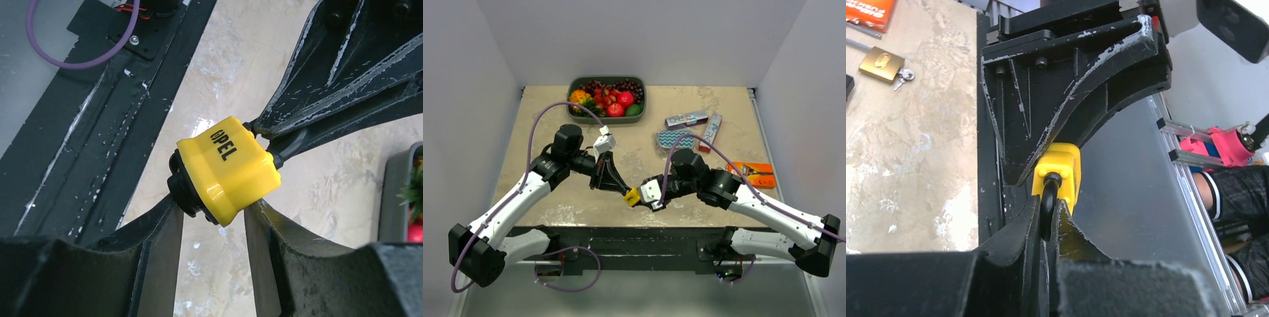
The distance between the lens and the spot at x=1233, y=88 is 2152 mm.
The black shackle at pixel x=1048, y=192 sits 137 mm from the camera.
The distance from the camera to the orange box at pixel x=866, y=13 is 419 mm.
The brass padlock at pixel x=880, y=64 and the spot at x=1244, y=98 differ in depth, and the closer of them is the brass padlock at pixel x=880, y=64.
